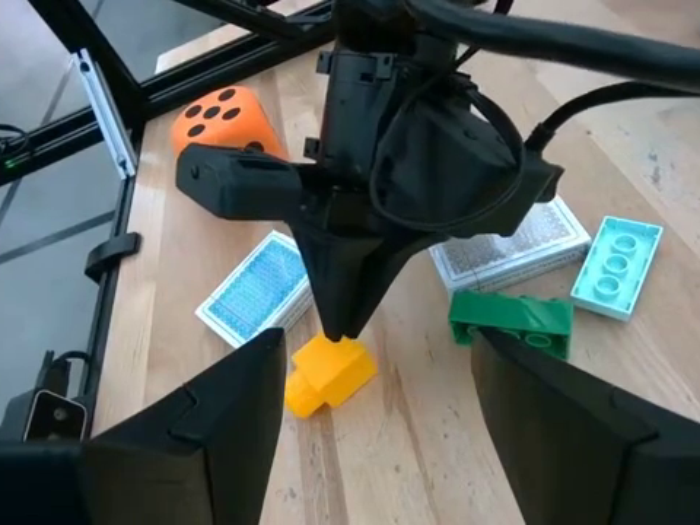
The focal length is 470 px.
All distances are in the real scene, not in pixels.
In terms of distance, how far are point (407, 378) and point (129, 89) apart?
0.505 m

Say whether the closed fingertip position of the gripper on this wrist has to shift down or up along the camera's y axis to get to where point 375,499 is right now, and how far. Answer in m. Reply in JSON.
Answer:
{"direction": "down", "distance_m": 0.109}

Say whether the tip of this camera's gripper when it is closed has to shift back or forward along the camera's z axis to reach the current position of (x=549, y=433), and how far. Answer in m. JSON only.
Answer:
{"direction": "back", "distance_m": 0.034}

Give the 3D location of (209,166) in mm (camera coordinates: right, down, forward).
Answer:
(-53, -36, 174)

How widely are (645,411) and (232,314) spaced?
30.1 cm

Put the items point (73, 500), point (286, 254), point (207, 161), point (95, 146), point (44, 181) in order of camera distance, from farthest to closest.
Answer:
point (44, 181)
point (95, 146)
point (286, 254)
point (207, 161)
point (73, 500)

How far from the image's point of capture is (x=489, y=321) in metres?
0.262

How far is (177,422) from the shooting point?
0.202 ft

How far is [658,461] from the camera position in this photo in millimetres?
54

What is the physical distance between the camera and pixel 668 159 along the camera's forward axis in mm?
326

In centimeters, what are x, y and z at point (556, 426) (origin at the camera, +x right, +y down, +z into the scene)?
(3.2, 2.5, 7.3)

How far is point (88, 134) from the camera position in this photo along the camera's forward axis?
1.988 ft

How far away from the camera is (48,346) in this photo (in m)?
1.618

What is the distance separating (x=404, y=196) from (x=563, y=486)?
145 mm

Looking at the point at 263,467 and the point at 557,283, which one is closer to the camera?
the point at 263,467

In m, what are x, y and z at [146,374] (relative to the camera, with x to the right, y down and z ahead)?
(-0.156, 0.086, 0.354)

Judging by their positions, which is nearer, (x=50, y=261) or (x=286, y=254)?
(x=286, y=254)

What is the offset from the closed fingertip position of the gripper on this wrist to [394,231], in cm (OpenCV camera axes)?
(1.4, -3.4, 11.5)

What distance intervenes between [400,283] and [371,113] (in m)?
0.154

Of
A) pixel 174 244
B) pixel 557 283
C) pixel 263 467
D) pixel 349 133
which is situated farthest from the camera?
pixel 174 244

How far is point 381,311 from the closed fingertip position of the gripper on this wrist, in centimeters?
21.6

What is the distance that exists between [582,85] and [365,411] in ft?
1.047

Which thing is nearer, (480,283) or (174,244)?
(480,283)

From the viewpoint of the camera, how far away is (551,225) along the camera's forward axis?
0.302 meters

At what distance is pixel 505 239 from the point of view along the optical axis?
306 mm

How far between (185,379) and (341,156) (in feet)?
0.715

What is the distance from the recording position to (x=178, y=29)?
9.322 feet
